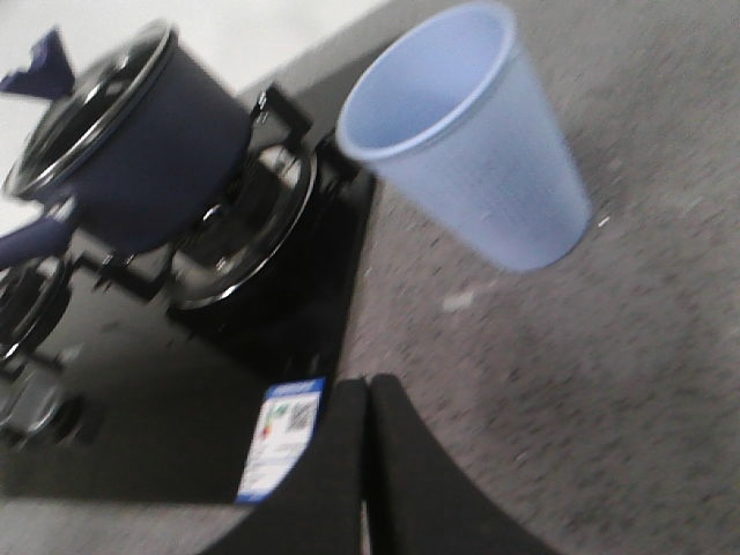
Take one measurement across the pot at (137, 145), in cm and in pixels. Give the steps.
Real size: about 16.1 cm
Edge pixels: (24, 150), (250, 132)
Size in pixels = sqrt((250 - 24)^2 + (150 - 132)^2) = 227 px
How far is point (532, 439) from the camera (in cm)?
22.8
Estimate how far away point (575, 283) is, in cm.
25.7
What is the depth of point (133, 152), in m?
0.357
